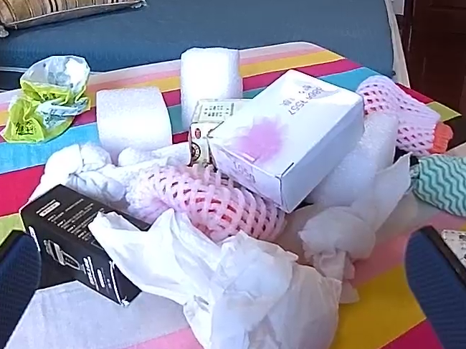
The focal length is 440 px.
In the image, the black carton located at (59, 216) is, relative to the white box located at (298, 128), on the left.
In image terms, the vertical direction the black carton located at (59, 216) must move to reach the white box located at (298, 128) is up.
